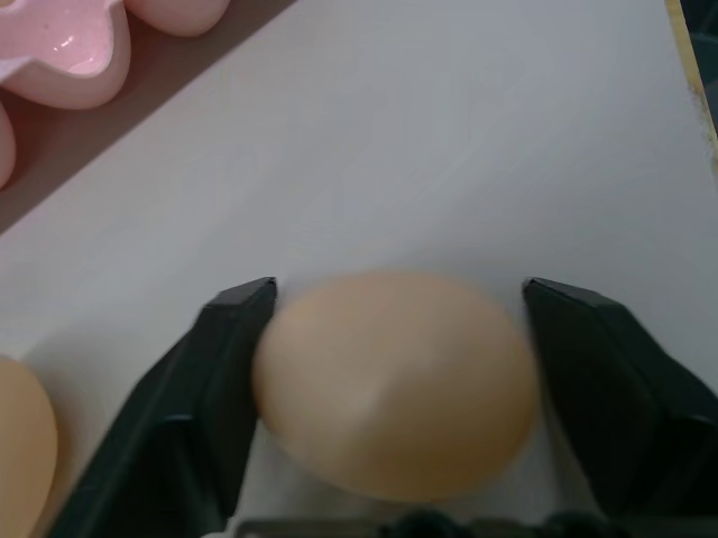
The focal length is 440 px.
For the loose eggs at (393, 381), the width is 1.9 inches.
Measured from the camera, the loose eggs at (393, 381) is 2.6 inches away.
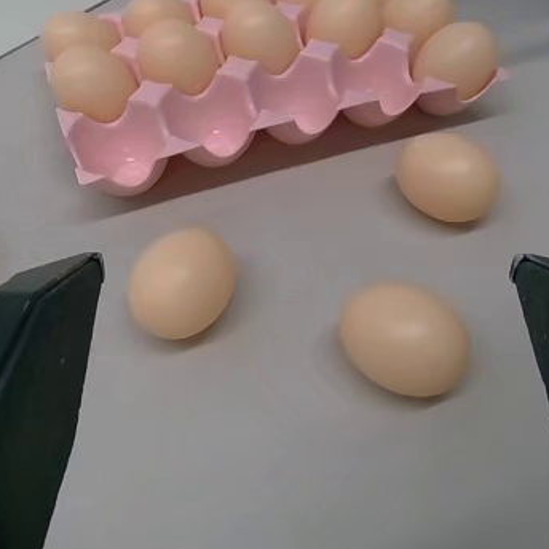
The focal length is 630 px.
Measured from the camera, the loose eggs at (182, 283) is 9.0 inches away.
